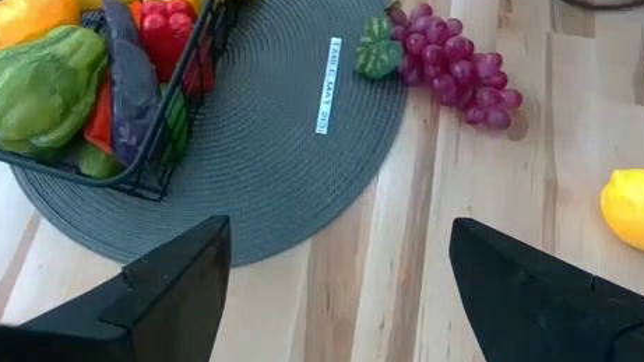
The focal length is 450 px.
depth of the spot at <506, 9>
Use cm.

Its depth is about 42.4 cm.

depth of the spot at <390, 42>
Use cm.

Its depth is about 37.0 cm.

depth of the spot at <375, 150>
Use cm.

Its depth is about 38.0 cm.

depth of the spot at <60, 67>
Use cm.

Its depth is about 28.0 cm.

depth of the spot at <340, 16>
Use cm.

Its depth is about 42.2 cm.

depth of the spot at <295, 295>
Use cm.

Its depth is about 34.6 cm.

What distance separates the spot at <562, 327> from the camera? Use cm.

7.1 cm.

